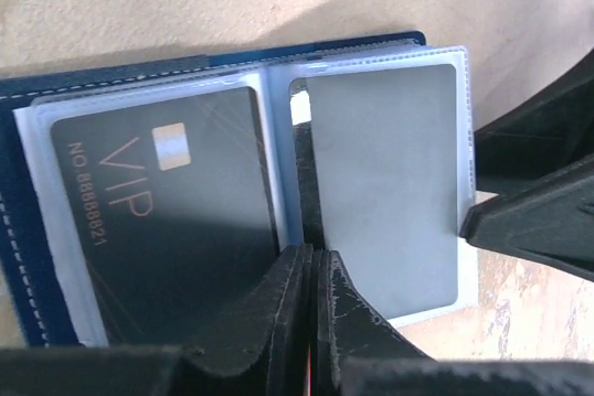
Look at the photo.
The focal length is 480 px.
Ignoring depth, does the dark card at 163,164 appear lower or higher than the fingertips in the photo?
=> Higher.
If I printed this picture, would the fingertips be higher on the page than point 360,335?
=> Yes.
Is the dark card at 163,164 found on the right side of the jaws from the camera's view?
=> No.
